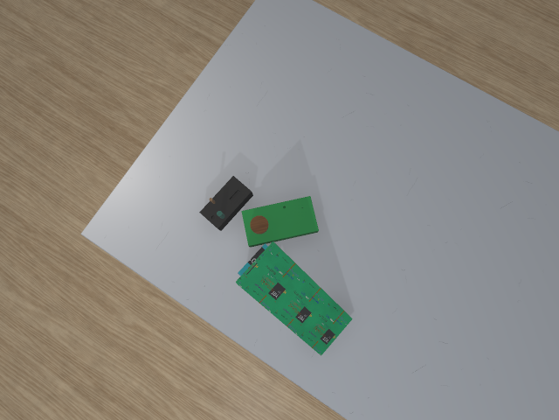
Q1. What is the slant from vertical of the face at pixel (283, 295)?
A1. 60°.

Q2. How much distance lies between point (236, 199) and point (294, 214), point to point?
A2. 12.7 centimetres.

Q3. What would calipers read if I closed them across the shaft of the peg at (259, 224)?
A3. 3.8 centimetres.

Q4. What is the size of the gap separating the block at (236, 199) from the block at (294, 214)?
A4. 1.1 centimetres.

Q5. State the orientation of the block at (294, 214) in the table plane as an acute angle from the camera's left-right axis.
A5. 12°.

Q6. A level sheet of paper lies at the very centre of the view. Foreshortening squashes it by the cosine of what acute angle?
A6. 11°.

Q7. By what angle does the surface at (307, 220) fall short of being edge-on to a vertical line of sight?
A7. 90°.

